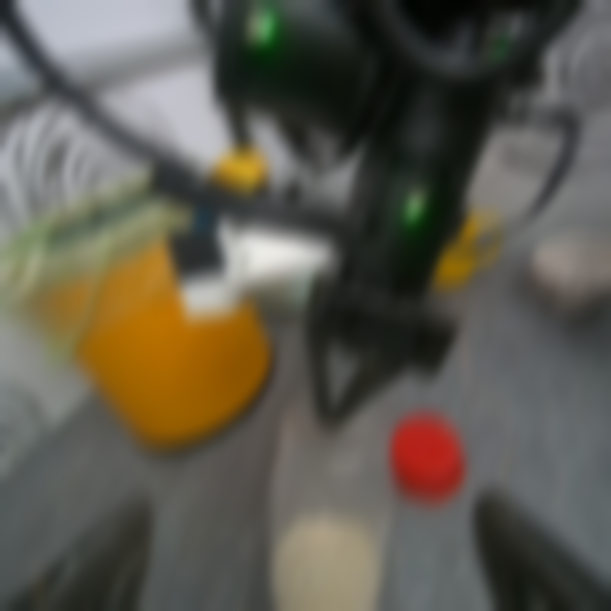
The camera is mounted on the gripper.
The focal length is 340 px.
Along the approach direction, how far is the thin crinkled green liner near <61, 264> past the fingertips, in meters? Something like 0.218 m.
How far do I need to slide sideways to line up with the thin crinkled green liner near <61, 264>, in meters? Roughly 0.218 m to the left for the thin crinkled green liner near <61, 264>.
